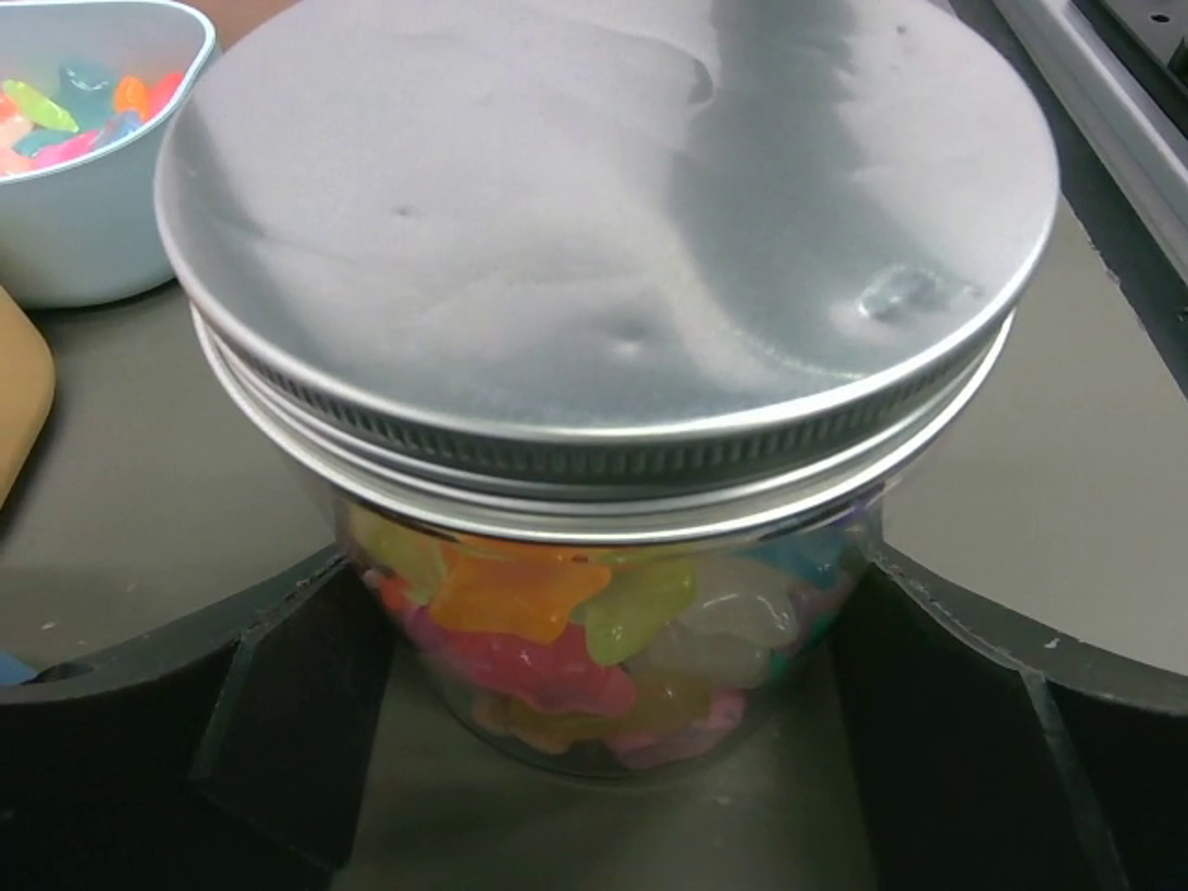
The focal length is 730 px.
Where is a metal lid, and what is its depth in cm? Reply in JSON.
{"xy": [559, 249], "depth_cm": 5.8}
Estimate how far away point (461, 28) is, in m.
0.078
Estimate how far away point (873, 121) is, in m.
0.067
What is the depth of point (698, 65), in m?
0.073
